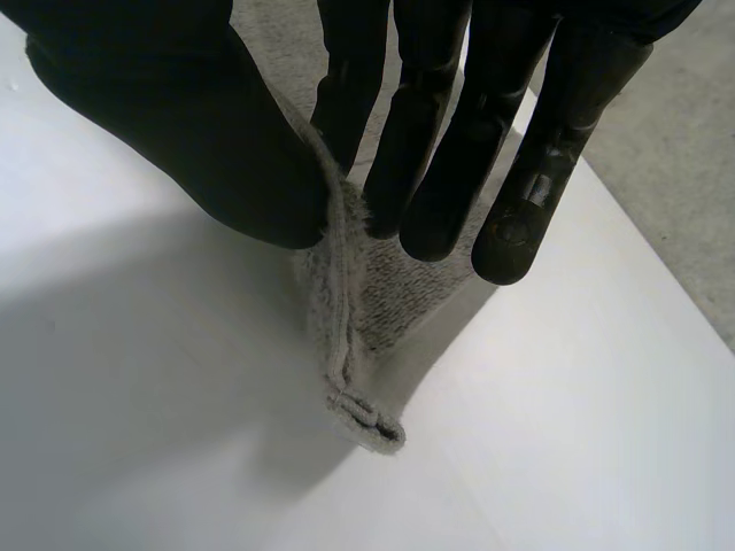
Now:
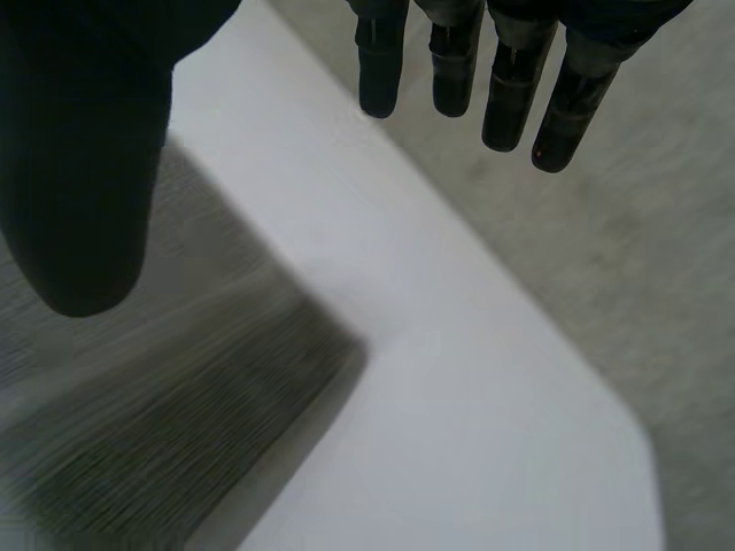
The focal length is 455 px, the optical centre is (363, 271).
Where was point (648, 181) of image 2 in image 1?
out of view
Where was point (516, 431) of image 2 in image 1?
[645, 377]
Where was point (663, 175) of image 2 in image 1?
out of view
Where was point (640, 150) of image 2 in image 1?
out of view
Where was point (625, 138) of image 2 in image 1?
out of view
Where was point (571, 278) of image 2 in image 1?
[707, 229]
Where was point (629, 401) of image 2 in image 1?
out of view
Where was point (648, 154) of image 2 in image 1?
out of view
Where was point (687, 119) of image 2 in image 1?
out of view
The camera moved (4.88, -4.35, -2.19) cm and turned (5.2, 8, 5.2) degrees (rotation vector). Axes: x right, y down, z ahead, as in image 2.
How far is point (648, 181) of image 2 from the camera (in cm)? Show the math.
Match in image 1: out of view, so can't triangulate
Depth by eye ~ 56.1 cm
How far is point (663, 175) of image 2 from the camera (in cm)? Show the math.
Match in image 1: out of view, so can't triangulate
Depth by eye ~ 55.1 cm
